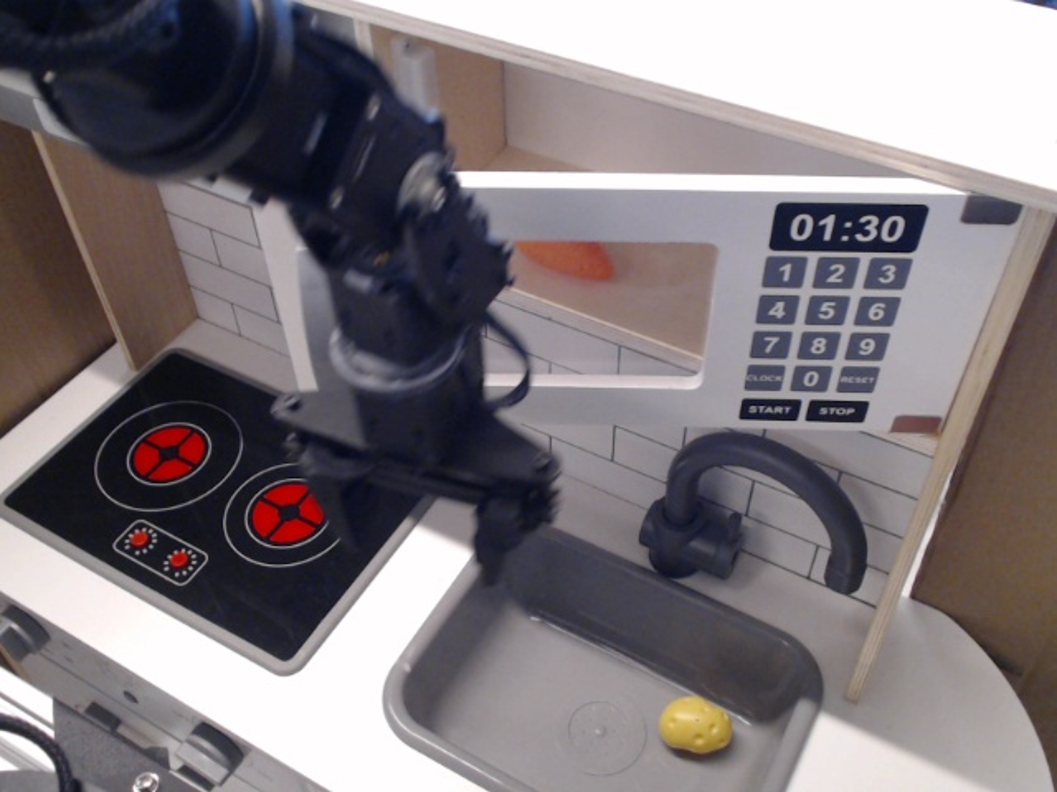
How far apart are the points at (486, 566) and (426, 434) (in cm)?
6.8
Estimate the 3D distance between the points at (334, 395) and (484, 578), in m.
0.088
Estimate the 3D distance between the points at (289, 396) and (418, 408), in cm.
6.6
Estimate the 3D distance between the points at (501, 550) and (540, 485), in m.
0.034
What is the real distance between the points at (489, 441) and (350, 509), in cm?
7.5
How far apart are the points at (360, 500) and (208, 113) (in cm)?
23.5
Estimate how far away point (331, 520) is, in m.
0.383
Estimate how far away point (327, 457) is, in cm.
36.0
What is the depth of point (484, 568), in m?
0.368
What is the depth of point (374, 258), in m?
0.285
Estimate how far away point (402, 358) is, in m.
0.294
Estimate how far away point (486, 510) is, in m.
0.340
